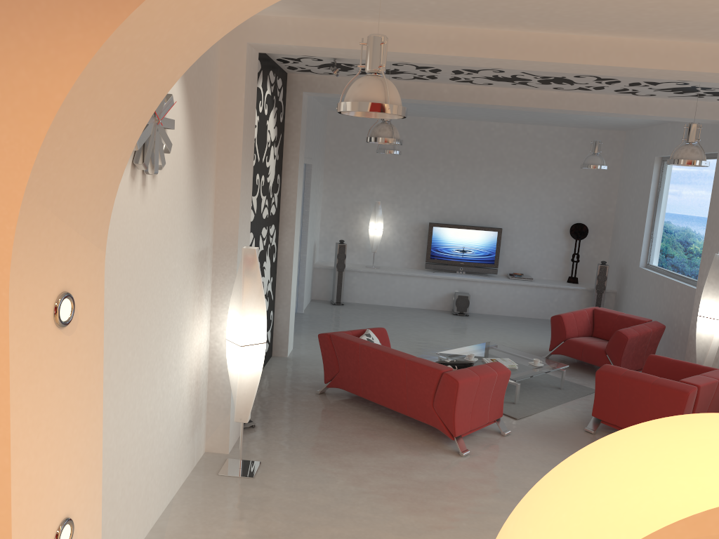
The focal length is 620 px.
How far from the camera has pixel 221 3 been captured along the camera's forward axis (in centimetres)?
165

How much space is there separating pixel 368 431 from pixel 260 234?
2.35m

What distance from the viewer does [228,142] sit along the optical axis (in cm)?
481

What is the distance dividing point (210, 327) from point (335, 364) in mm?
1789

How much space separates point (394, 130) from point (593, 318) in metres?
4.50

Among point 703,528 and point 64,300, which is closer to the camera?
point 703,528

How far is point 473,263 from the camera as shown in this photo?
11.7 m

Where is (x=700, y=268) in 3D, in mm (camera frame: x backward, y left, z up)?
(-7840, -4292, 13)

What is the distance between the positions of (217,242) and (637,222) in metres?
8.06

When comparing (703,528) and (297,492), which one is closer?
(703,528)

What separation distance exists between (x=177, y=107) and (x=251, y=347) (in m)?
1.82

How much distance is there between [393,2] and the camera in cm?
404

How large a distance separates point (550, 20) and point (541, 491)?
332cm

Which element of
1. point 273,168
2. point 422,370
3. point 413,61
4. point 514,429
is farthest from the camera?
point 273,168

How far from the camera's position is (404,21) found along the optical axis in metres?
4.51

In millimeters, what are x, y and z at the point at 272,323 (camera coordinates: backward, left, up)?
(-7781, 1092, -680)

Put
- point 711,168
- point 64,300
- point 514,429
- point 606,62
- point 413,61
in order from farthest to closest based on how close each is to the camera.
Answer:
point 711,168 > point 514,429 > point 413,61 > point 606,62 > point 64,300

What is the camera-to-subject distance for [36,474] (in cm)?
170

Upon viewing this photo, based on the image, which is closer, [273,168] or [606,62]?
[606,62]

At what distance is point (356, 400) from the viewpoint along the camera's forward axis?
6.64 m

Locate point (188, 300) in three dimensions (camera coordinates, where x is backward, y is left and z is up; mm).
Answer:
(-4443, 1220, -223)

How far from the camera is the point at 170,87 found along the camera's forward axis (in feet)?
6.23

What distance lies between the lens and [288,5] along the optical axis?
14.1 ft
